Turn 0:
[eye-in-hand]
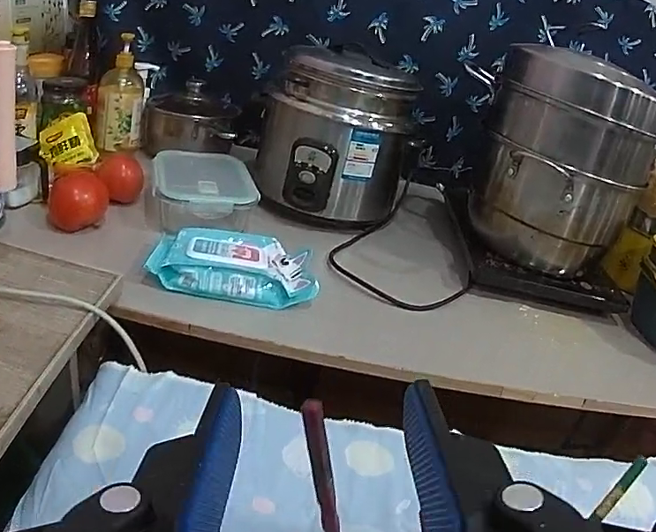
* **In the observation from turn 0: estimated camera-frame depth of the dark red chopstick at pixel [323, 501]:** 21.9 cm
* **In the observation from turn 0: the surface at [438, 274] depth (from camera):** 80.2 cm
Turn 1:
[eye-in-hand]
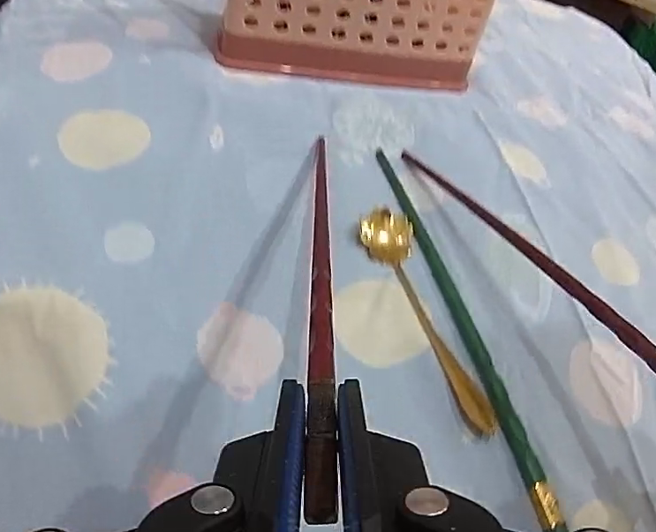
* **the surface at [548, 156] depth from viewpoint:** 34.3 cm
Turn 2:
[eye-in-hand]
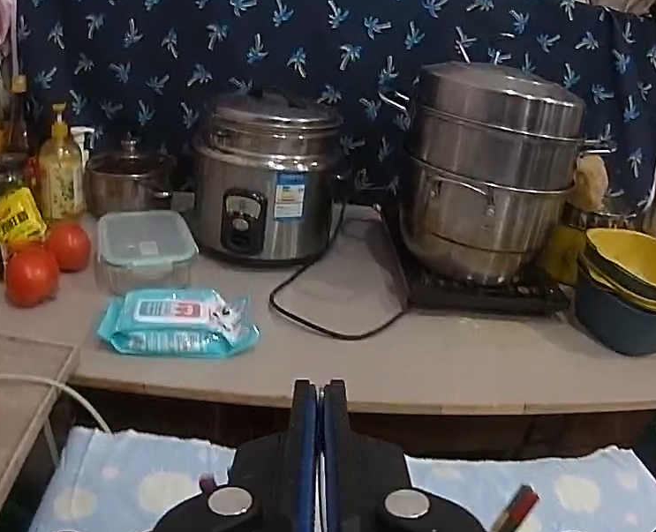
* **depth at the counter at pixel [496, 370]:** 71.1 cm
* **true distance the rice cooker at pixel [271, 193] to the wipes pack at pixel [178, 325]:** 27.2 cm
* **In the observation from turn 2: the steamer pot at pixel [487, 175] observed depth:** 74.6 cm
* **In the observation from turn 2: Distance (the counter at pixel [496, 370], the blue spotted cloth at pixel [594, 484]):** 21.6 cm
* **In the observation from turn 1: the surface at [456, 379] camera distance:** 22.0 cm
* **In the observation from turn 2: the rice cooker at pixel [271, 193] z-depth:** 82.3 cm
